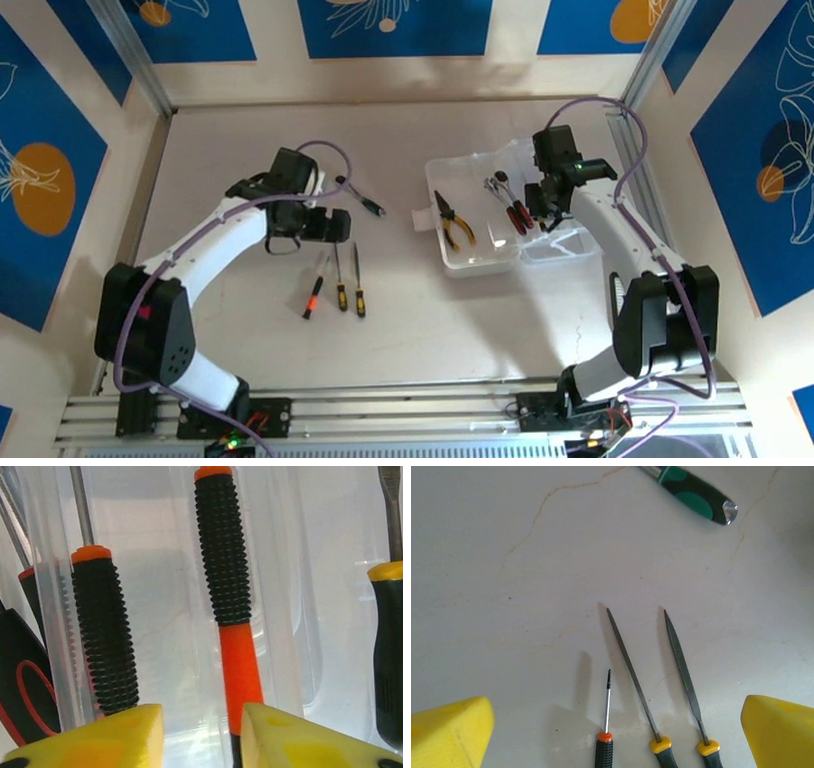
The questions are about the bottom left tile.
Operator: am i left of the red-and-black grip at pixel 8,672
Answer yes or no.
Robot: No
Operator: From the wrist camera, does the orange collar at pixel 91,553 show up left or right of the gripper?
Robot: Left
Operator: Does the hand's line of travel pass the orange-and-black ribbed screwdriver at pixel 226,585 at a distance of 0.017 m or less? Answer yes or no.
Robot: No
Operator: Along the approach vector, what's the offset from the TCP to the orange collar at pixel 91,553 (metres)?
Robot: 0.02 m
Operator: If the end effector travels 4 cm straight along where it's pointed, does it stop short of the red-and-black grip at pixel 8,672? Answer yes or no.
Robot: No
